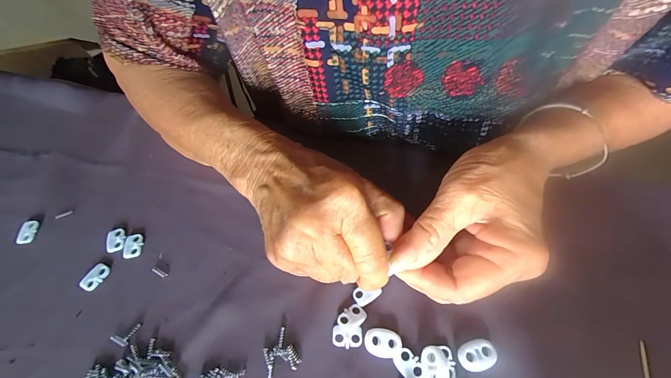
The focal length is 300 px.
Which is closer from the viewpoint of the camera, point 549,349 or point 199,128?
point 549,349

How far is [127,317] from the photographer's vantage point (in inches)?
7.87

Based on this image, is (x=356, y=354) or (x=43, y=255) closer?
(x=356, y=354)

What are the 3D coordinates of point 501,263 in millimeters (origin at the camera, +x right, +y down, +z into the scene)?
(87, 39, 154)

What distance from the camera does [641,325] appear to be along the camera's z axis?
183 mm

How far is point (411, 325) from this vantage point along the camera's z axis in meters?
0.19

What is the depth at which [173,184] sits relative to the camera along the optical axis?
0.869ft

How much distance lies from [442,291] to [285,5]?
0.20 m

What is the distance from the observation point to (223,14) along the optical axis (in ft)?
0.71

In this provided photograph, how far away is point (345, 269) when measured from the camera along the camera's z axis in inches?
6.59

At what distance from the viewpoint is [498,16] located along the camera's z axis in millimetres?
160

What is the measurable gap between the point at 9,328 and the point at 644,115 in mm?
463

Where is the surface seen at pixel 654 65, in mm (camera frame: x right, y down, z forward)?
(214, -82, 198)

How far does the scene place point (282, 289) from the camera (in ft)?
0.67

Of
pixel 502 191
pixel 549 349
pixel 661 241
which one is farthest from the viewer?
pixel 661 241

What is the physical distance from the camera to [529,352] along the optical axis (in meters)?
0.18

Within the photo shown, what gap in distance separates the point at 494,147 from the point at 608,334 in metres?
0.14

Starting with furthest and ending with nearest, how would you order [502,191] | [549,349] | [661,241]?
[661,241]
[549,349]
[502,191]

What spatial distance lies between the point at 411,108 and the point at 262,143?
0.11 meters

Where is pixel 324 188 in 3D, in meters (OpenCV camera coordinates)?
(-0.006, 0.000, 0.159)

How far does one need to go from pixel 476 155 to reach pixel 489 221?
3.9 centimetres

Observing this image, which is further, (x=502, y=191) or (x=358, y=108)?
(x=358, y=108)

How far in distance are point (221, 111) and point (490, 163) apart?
0.19 metres
